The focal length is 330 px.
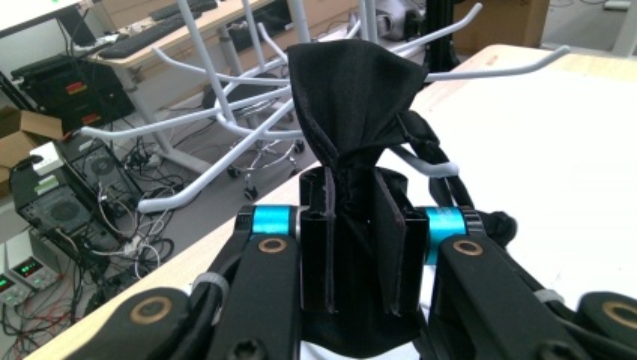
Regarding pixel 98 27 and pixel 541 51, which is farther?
pixel 98 27

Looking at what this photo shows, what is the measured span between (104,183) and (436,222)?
1.613 meters

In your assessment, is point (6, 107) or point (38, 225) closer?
point (38, 225)

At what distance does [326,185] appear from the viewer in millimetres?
98

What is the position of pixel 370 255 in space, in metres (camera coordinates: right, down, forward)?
(0.015, 0.021, 0.092)

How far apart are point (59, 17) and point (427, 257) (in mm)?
1696

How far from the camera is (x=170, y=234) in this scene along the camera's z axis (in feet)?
4.517

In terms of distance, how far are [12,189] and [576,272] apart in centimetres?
158.5

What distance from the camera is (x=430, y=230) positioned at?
0.266 ft

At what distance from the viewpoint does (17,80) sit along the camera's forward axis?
200.0cm

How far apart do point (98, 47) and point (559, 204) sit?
1540 millimetres

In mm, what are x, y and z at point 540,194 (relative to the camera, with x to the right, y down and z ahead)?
(231, 15, 338)

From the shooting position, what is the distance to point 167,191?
155.6 centimetres

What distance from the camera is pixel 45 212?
3.684 feet

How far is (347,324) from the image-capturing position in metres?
0.089

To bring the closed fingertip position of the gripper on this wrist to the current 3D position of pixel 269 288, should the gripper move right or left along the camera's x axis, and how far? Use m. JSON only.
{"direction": "left", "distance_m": 0.018}

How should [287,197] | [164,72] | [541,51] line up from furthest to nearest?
1. [164,72]
2. [541,51]
3. [287,197]

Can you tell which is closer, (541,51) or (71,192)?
(541,51)

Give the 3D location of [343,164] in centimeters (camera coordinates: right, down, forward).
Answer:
(0.7, -0.5, 10.0)

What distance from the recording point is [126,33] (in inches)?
53.28

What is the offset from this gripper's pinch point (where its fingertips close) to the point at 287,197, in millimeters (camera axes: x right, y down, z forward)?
(-51, 15, 320)

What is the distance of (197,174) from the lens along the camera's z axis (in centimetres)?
161.5

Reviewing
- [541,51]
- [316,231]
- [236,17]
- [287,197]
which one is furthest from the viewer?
[236,17]

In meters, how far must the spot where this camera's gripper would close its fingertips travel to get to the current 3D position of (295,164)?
1.427

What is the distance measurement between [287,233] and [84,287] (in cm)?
151.3

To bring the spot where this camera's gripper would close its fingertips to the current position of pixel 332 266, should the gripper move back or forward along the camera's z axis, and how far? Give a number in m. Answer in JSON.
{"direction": "back", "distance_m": 0.028}

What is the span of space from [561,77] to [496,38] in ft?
5.305
